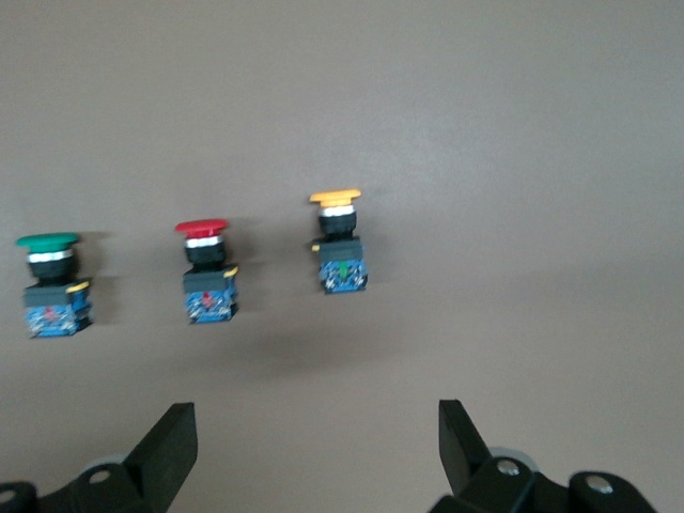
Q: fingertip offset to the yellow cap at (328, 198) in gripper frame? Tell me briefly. 0.1 centimeters right, 8.7 centimeters up and 15.6 centimeters forward in the gripper frame.
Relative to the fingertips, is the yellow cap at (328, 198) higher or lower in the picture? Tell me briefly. The yellow cap at (328, 198) is higher in the picture.
